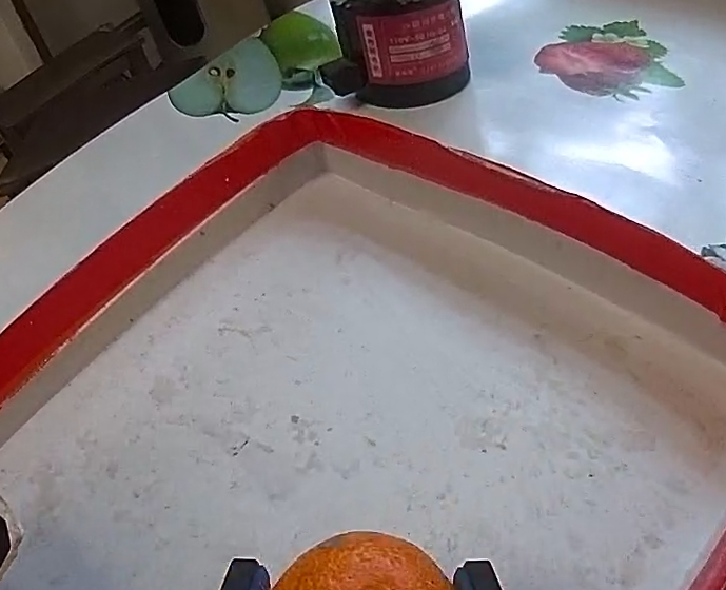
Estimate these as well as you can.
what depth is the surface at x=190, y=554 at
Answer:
0.158m
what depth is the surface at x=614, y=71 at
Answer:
0.286m
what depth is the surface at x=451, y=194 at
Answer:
0.215m
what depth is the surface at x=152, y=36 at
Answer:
1.818m
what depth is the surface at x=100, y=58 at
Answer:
1.326m
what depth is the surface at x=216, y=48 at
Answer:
1.859m
